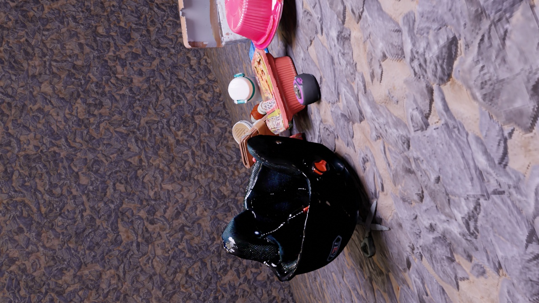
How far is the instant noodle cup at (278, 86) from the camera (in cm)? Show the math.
Edges: (258, 49), (279, 133)
Physical size across the line of sight ≈ 19.5 cm
Size in pixels = √((279 − 258)² + (133 − 49)²) = 87 px
Focal length ≈ 390 px
Distance = focal length × physical size ÷ size in pixels = 390 × 19.5 ÷ 87 = 87.4 cm
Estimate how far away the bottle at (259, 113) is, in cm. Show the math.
Edges: (250, 117), (265, 108)
Physical size across the line of sight ≈ 5.6 cm
Size in pixels = √((265 − 250)² + (117 − 108)²) = 17 px
Distance = focal length × physical size ÷ size in pixels = 390 × 5.6 ÷ 17 = 128.5 cm
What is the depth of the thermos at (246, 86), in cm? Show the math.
Edges: (227, 89), (259, 89)
Physical size across the line of sight ≈ 8.1 cm
Size in pixels = 259 − 227 = 32 px
Distance = focal length × physical size ÷ size in pixels = 390 × 8.1 ÷ 32 = 98.7 cm
